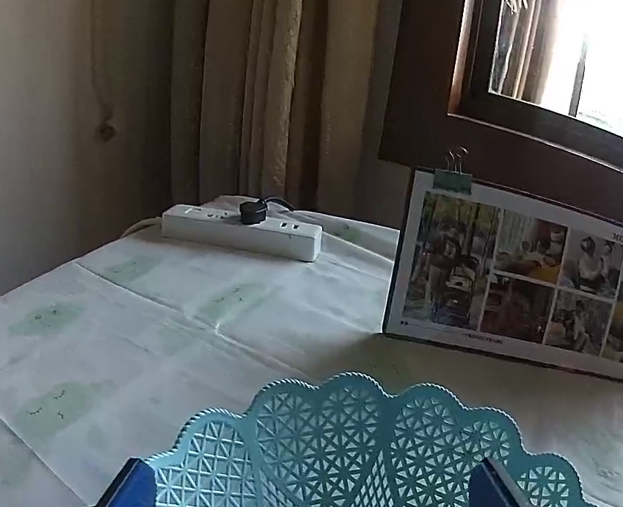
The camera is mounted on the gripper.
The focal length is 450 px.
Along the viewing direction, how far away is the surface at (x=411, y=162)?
32.9 inches
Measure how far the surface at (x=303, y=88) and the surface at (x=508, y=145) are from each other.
14.4 inches
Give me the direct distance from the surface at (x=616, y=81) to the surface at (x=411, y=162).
20.5 inches
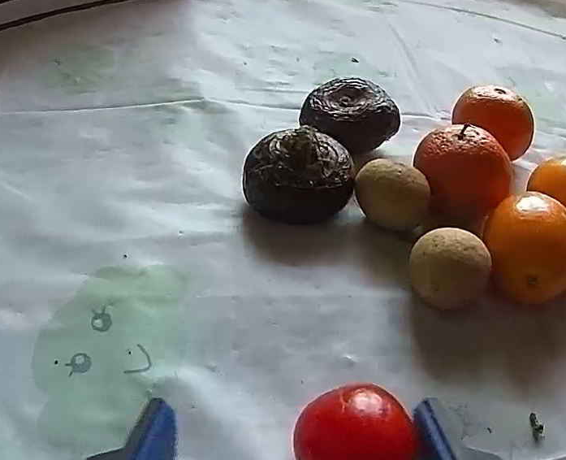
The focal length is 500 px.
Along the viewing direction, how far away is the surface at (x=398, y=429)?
4.0 inches
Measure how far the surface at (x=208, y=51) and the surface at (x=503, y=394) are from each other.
9.2 inches
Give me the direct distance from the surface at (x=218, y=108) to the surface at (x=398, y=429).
6.8 inches
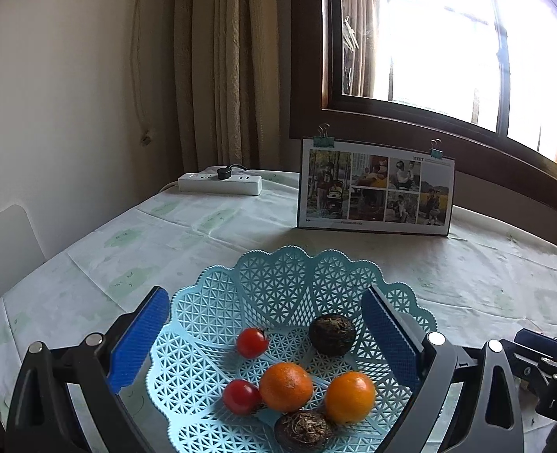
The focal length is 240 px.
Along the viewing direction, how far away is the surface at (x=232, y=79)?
24.6 inches
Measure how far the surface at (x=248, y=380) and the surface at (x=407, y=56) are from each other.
43.9 inches
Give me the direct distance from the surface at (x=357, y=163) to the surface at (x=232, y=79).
20.0 inches
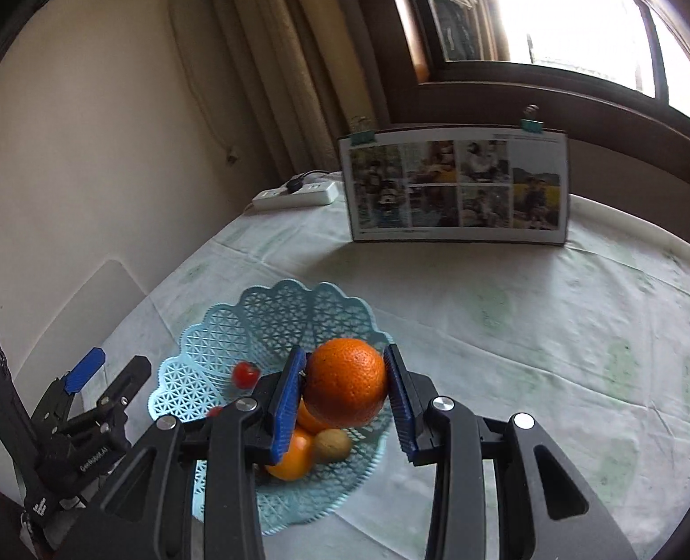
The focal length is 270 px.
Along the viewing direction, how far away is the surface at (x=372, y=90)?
25.3 inches
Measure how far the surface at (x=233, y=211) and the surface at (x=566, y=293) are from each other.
35.2 inches
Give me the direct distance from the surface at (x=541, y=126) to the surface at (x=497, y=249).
6.5 inches
